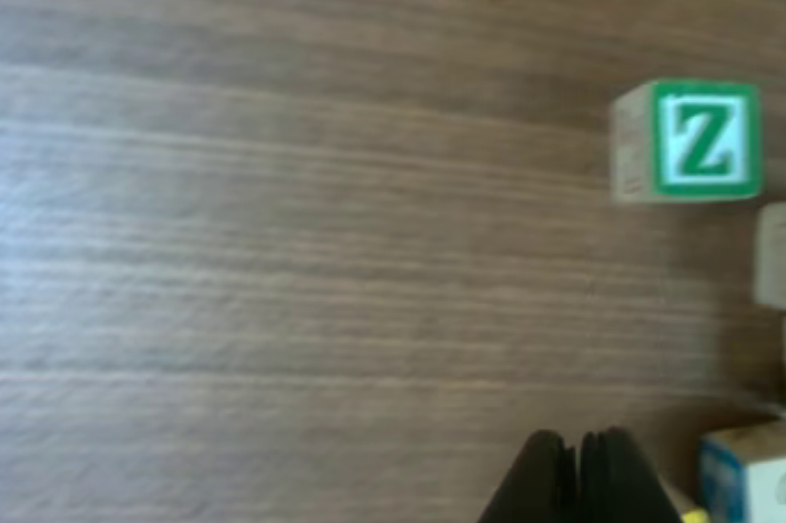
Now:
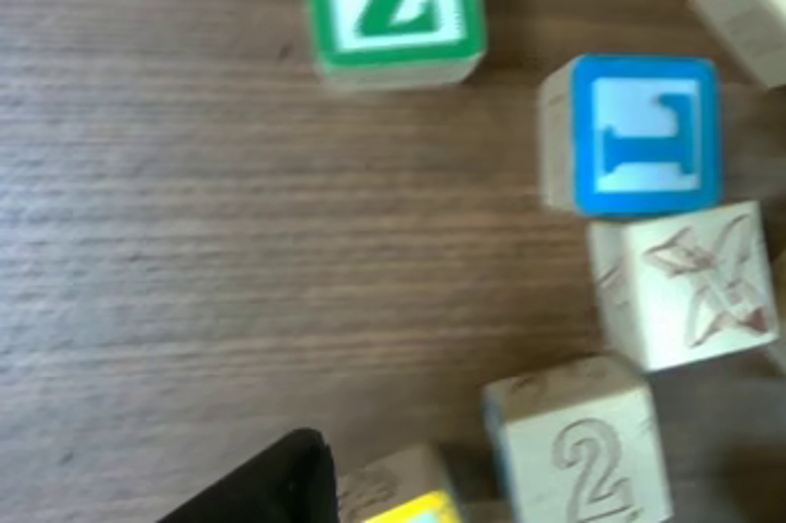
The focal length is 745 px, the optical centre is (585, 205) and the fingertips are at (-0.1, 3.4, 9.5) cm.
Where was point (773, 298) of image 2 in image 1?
out of view
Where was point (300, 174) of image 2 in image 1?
[587, 260]
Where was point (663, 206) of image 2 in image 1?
out of view
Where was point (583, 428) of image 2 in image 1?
out of view
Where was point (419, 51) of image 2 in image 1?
[717, 188]
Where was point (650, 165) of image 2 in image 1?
out of view
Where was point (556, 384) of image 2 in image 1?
[768, 438]
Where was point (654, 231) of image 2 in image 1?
out of view
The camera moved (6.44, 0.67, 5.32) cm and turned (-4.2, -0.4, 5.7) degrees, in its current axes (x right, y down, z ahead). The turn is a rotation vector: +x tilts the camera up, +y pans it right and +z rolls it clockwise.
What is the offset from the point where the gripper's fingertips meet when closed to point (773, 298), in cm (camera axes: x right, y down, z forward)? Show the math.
In image 1: out of view, so can't triangulate
Estimated depth ~ 17.3 cm
Right of the camera = (x - centre x) * depth / focal length = (773 - 585) * 17.3 / 745 = 4.4 cm
Down from the camera = (y - centre y) * depth / focal length = (298 - 205) * 17.3 / 745 = 2.2 cm
From the fingertips = (right, down, depth) - fingertips = (4.4, 2.2, 17.3) - (-0.1, 3.4, 9.5) = (4.5, -1.2, 7.8) cm
Is that point where the fingertips would close? no
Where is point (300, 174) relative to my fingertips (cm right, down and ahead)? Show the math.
In image 1: (587, 260)
Lens distortion: small
Without the rotation = (587, 260) rotated by (4.2, 0.4, -5.7) degrees = (595, 205)
Parallax in x = 595 - 300 = 295 px
Pixels from centre = 595 - 585 = 10 px
Depth = (focal length * move right - pixels from centre * move ahead) / parallax = (745 * 6.44 - 10 * 5.32) / 295 = (4797.8 - 53.2) / 295 = 4744.6 / 295 = 16.1 cm
Right of the camera = (x - centre x) * depth / focal length = (300 - 585) * 16.1 / 745 = -6.2 cm
Down from the camera = (y - centre y) * depth / focal length = (174 - 205) * 16.1 / 745 = -0.7 cm
From the fingertips = (right, down, depth) - fingertips = (-6.2, -0.7, 16.1) - (-0.1, 3.4, 9.5) = (-6.1, -4.1, 6.6) cm
Is that point where the fingertips would close? no
